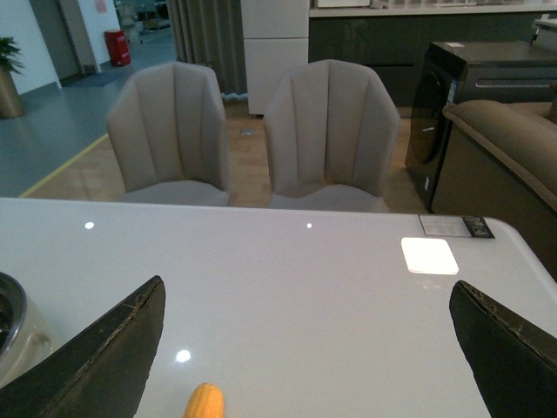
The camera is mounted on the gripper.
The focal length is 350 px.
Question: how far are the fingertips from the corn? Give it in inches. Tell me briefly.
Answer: About 13.3 in from the corn.

